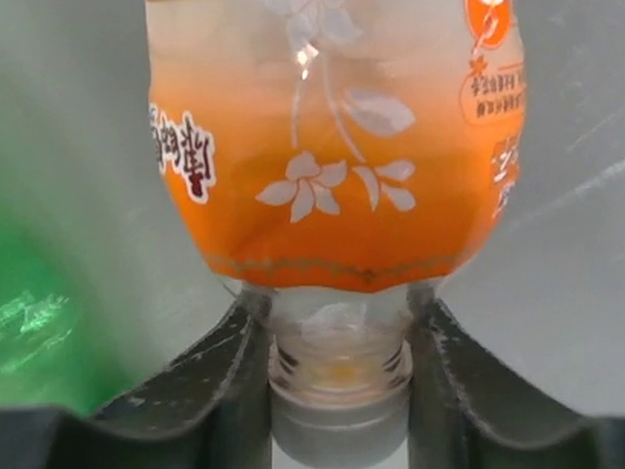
Q: Which is farther away in this picture, pixel (187, 379) or pixel (87, 3)?
A: Pixel (87, 3).
Q: How far apart, point to point, are pixel (87, 3) and pixel (399, 266)? Roughly is fine.
A: Close to 0.12 m.
Q: What's the camera depth reading for pixel (399, 266)? Roughly is fine.
A: Looks like 0.09 m.
Q: Does pixel (501, 181) lie beyond 0.067 m of the camera? (yes/no)
A: Yes.
Q: Pixel (459, 378) — depth? Roughly is fine.
A: Roughly 0.09 m.
